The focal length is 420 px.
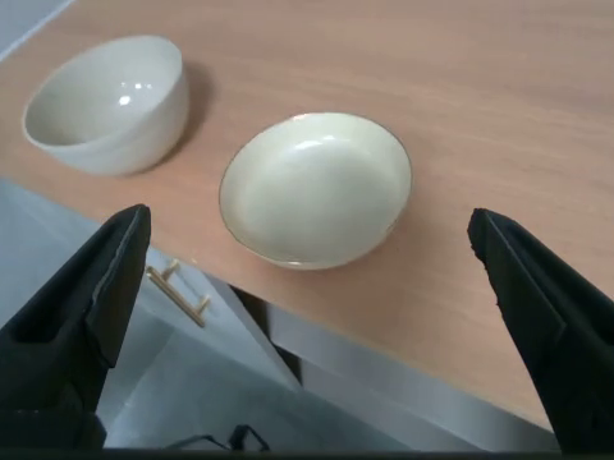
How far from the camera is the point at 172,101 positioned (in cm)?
32.8

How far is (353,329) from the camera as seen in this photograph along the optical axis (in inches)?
10.32

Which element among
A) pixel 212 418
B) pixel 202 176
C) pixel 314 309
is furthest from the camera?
pixel 212 418

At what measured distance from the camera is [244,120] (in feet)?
1.28

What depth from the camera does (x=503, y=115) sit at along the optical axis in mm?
355

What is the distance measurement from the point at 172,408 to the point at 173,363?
11.3 cm

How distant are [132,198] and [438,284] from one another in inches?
9.89

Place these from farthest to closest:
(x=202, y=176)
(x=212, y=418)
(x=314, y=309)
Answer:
(x=212, y=418) > (x=202, y=176) > (x=314, y=309)

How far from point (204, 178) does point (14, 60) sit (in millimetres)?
384

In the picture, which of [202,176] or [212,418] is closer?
[202,176]

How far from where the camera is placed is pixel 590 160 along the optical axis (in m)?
0.32

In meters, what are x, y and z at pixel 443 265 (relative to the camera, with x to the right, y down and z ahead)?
(0.089, 0.023, 0.281)

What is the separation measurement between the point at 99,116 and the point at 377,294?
12.66 inches

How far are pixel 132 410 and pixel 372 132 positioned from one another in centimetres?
102.9

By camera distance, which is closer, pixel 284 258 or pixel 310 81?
pixel 284 258

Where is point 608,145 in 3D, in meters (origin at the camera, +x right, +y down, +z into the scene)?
(0.224, -0.064, 0.325)

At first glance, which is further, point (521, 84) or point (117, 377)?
point (117, 377)

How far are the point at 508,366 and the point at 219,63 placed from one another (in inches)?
15.55

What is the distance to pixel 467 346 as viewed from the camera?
0.25 meters

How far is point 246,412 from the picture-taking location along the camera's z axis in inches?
39.36

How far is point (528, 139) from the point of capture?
33.7 cm

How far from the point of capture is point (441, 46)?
42.3cm

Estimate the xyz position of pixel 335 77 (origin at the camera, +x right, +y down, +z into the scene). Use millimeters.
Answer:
(28, -150, 414)
